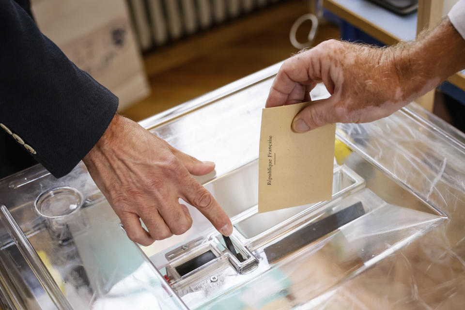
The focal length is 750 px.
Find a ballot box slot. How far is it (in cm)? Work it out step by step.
Position in the image: (289, 215)
Edge pixels: (241, 234), (361, 177)
Size in the image = √((361 - 241)² + (234 - 177)²) = 133 px
Physical size ≈ 17.6 cm
Distance from the camera = focal length × physical size / size in the image = 750 × 17.6 / 133 = 99.2 cm
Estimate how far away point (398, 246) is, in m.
0.91
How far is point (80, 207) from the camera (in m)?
1.00
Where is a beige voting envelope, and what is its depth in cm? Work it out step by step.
Position in the image: (293, 161)
Edge pixels: (292, 105), (294, 206)
Size in the image = √((294 - 292)² + (206 - 105)²) = 101 px
Physical size ≈ 12.3 cm
Distance from the camera = focal length × physical size / size in the image = 750 × 12.3 / 101 = 91.3 cm
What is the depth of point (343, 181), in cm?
103.9
